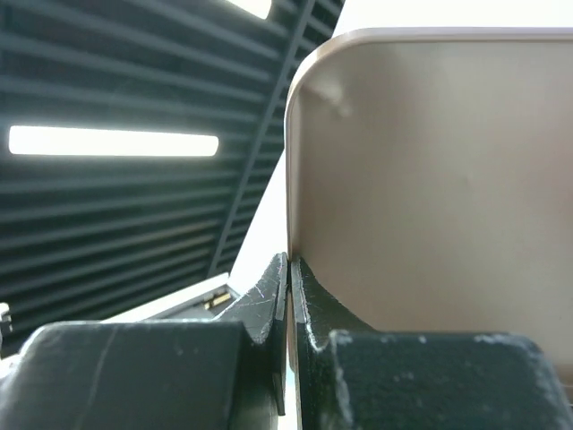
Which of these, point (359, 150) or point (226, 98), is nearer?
point (359, 150)

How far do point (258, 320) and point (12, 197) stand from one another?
2.10 meters

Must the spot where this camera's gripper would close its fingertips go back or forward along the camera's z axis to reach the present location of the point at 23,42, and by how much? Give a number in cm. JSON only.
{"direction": "forward", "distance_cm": 128.0}

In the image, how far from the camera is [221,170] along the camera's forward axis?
277.1cm

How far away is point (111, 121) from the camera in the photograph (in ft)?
6.16

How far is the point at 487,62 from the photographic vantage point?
0.12 metres

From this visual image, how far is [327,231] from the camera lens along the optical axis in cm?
14.2

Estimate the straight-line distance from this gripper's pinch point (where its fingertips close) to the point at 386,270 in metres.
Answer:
0.04

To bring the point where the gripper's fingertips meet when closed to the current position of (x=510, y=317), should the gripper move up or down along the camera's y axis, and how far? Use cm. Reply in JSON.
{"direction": "down", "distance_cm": 2.8}

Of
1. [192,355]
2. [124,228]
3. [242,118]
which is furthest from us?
[242,118]

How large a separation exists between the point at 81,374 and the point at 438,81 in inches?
4.92

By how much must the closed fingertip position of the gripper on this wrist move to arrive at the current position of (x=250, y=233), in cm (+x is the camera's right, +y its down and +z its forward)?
(-12.4, 1.9, 87.2)

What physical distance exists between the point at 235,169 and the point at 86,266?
4.214ft

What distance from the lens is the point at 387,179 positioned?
13.4 centimetres

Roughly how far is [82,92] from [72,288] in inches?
47.96

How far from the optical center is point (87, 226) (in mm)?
2067

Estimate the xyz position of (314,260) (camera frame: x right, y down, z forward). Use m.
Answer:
(0.009, 0.017, 0.148)

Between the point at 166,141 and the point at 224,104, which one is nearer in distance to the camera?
the point at 166,141

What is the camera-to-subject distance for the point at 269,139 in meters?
3.03

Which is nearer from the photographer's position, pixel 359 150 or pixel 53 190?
pixel 359 150

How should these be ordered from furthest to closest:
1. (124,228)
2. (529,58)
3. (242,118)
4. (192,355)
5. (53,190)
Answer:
(242,118), (124,228), (53,190), (529,58), (192,355)

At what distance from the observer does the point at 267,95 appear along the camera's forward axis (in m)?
2.75

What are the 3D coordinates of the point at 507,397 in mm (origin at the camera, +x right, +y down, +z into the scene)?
(18, 15, 30)

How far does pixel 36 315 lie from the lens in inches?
82.31

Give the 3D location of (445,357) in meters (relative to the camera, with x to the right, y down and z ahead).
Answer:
(0.014, 0.012, 0.032)

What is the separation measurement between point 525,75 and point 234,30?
2.42 m

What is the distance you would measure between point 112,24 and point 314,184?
1.97 metres
